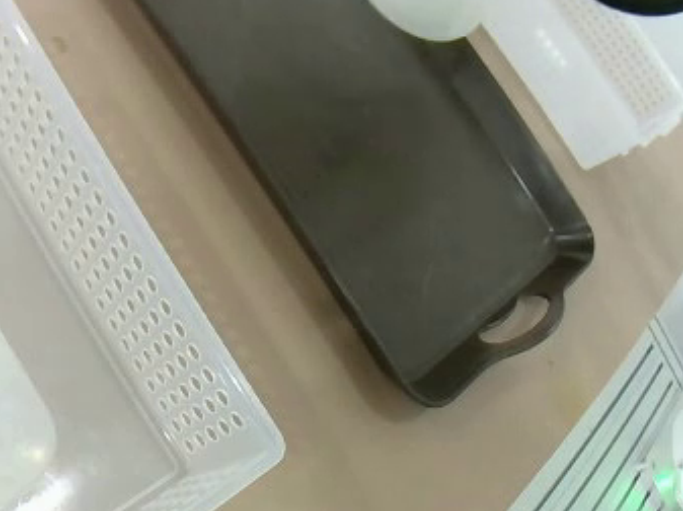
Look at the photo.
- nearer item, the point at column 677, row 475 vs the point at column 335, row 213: The point at column 335, row 213
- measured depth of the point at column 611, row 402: 814 mm
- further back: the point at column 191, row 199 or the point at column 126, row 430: The point at column 191, row 199
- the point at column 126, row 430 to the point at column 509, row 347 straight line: 264 mm
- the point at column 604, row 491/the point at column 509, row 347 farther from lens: The point at column 604, row 491
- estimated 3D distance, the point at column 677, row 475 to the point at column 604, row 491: 149 mm
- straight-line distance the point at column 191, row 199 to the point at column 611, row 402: 597 mm
